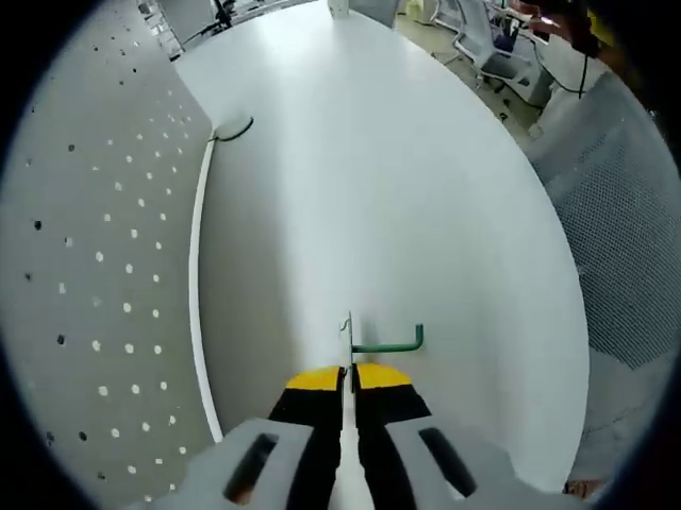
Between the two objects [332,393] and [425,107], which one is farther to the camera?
[425,107]

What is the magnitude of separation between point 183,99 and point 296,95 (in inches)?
5.72

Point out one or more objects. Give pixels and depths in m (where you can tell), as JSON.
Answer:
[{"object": "grey mesh chair", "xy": [627, 213]}, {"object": "black cable", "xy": [241, 133]}, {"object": "white table", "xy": [405, 180], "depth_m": 0.173}, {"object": "white perforated mounting plate", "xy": [96, 277]}, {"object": "green hook", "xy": [391, 347], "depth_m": 0.133}]

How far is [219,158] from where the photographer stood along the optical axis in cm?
21.3

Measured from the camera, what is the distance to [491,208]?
0.519 ft

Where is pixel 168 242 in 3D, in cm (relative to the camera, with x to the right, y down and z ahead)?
(-14.2, -1.4, 14.2)

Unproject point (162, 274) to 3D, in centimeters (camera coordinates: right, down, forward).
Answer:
(-13.7, 1.1, 12.9)

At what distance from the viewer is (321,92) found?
0.226m

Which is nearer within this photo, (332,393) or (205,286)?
(332,393)

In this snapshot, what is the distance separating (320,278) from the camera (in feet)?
0.520

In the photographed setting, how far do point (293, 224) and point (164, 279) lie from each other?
0.114 m

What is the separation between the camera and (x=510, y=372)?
11.9 centimetres

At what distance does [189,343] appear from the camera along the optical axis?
14.1cm

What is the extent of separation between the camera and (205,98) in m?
0.283

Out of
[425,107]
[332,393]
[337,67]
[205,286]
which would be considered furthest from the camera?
[337,67]

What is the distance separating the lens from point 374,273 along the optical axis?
155 mm

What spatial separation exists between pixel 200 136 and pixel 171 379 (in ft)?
0.823

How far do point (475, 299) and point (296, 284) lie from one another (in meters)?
0.130
